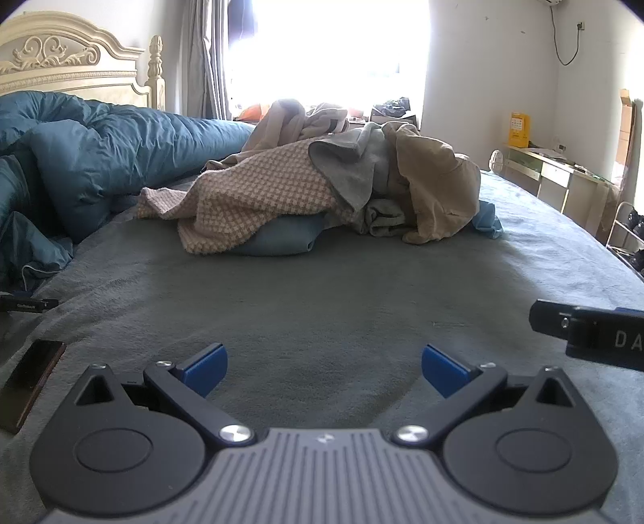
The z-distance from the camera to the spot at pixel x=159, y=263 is 47.5 cm.
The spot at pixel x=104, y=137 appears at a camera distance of 58.8 cm.
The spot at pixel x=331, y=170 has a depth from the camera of 51.9 cm.
